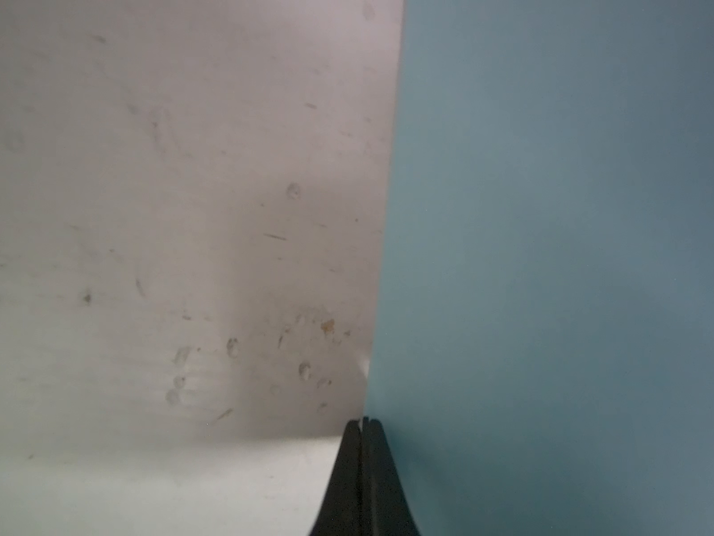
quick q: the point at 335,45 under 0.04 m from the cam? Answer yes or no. no
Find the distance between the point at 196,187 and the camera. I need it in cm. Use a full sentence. In this image, the depth of the point at 196,187 is roughly 7.7 cm.
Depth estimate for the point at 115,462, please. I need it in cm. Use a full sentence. The distance between the lens and the point at 115,462 is 8.9 cm.
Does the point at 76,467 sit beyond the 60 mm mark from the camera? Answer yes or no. yes
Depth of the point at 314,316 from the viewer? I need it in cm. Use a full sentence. The camera sees the point at 314,316 at a depth of 9.0 cm.
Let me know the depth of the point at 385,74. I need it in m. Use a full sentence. The camera is separated from the point at 385,74 by 0.077 m.
